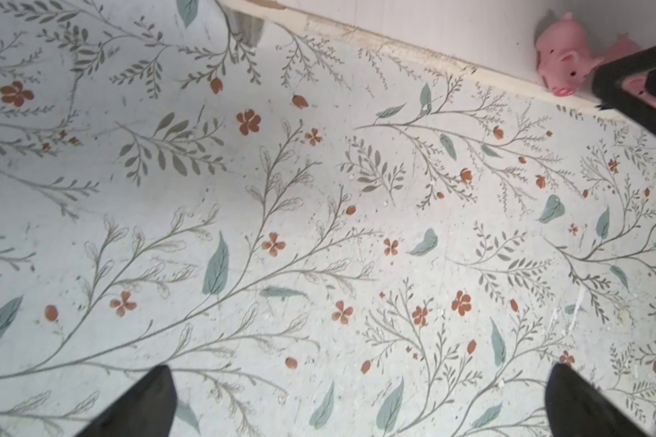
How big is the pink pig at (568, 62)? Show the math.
Real size: about 4.1 cm
Endpoints: (545, 30), (582, 81)
Size in pixels = sqrt((582 - 545)^2 + (81 - 30)^2) = 63 px
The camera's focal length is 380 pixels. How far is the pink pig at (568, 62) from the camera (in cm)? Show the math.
Distance = focal length * real size / size in pixels = 380 * 4.1 / 63 = 24.7 cm
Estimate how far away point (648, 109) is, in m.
0.189
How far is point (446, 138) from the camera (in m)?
0.308
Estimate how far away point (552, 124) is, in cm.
35.2
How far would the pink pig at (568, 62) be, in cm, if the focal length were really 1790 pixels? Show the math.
Distance = focal length * real size / size in pixels = 1790 * 4.1 / 63 = 116.5 cm
